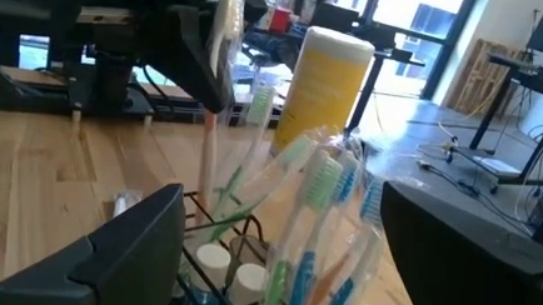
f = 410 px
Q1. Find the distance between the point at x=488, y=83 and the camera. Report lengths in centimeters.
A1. Approximately 474.8 cm

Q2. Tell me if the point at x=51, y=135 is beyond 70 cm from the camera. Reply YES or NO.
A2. NO

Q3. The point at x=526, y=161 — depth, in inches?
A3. Approximately 145.7 in

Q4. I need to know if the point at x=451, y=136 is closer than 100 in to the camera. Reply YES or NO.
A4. NO

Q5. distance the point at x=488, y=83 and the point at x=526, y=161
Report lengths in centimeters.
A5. Approximately 139.6 cm

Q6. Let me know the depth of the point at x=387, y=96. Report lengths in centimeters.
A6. Approximately 490.5 cm

